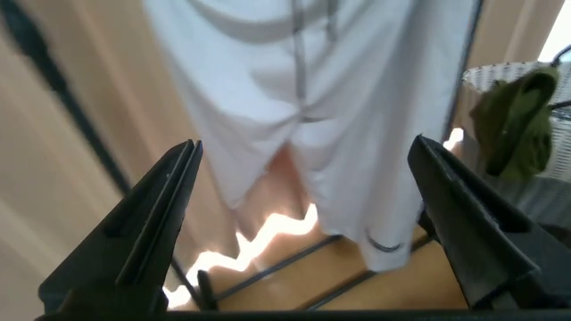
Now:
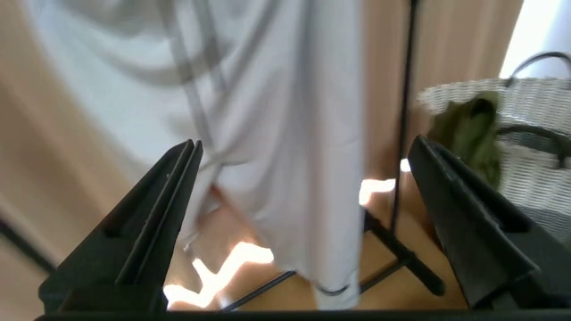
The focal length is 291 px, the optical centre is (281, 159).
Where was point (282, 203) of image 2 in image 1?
[348, 163]
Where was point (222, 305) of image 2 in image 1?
[258, 269]
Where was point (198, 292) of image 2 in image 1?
[235, 257]
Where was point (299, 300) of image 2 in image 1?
[333, 268]
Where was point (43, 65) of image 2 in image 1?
[135, 16]
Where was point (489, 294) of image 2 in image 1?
on the gripper
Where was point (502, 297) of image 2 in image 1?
on the gripper
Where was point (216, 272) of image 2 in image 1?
[252, 240]
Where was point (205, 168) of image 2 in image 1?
[286, 123]
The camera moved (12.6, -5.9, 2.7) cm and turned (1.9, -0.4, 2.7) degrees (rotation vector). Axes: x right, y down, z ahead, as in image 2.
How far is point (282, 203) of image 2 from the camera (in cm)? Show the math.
Same point in image 1: (348, 163)
Lens distortion: small
With the camera's turn undone = (348, 163) rotated by (-1.9, 0.4, -2.7) degrees = (351, 169)
Shift in x = 351 - 282 = 69 px
Pixels from centre = 351 - 281 = 70 px
Depth = (focal length · move right - pixels from centre · move ahead) / shift = (291 · 12.6 - 70 · 2.7) / 69 = (3666.6 - 189) / 69 = 3477.6 / 69 = 50.4 cm
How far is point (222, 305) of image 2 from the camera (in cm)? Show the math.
Same point in image 1: (258, 269)
Lens distortion: small
With the camera's turn undone = (258, 269) rotated by (-1.9, 0.4, -2.7) degrees = (265, 281)
Shift in x = 265 - 222 = 43 px
Pixels from centre = 265 - 281 = -16 px
Depth = (focal length · move right - pixels from centre · move ahead) / shift = (291 · 12.6 - (-16) · 2.7) / 43 = (3666.6 - (-43.2)) / 43 = 3709.8 / 43 = 86.3 cm
